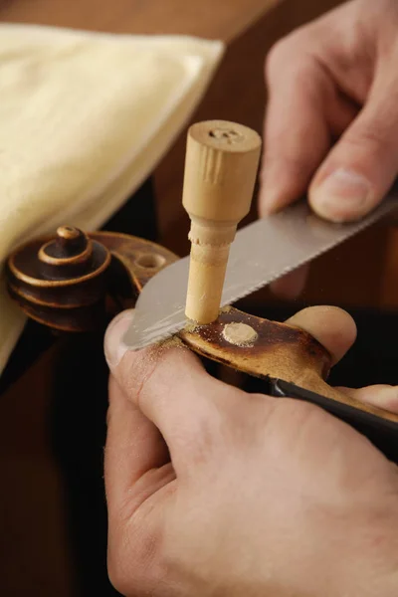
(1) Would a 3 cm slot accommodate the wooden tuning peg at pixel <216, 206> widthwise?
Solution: Yes.
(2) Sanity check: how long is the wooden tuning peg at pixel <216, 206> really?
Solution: 6 cm end to end.
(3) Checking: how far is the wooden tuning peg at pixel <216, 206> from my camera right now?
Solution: It's 28 cm away.
